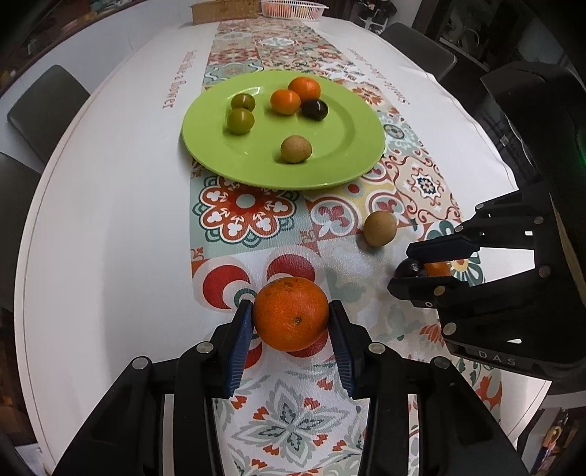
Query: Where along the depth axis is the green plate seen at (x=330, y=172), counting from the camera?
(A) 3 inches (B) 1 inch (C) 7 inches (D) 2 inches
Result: C
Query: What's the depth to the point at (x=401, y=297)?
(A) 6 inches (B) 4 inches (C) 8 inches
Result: A
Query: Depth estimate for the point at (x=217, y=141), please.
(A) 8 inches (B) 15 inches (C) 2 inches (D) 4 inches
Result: A
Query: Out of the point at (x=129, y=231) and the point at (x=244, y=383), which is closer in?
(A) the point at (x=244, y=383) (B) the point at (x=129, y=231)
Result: A
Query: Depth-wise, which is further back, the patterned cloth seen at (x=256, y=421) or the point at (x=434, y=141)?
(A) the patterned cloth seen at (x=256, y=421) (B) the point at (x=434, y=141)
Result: B
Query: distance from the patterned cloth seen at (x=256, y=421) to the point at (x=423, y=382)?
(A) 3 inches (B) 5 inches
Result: B
